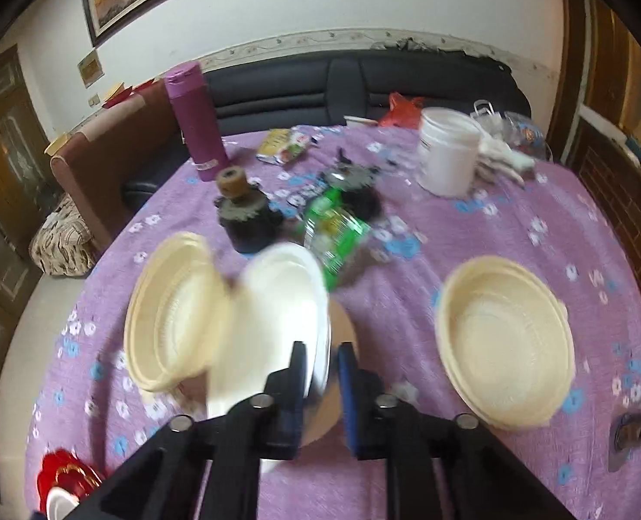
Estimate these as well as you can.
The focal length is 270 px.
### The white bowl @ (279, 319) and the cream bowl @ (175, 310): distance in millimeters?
124 mm

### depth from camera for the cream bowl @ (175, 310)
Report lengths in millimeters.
227 mm

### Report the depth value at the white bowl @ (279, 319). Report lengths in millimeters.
177 mm

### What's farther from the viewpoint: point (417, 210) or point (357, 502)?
point (417, 210)

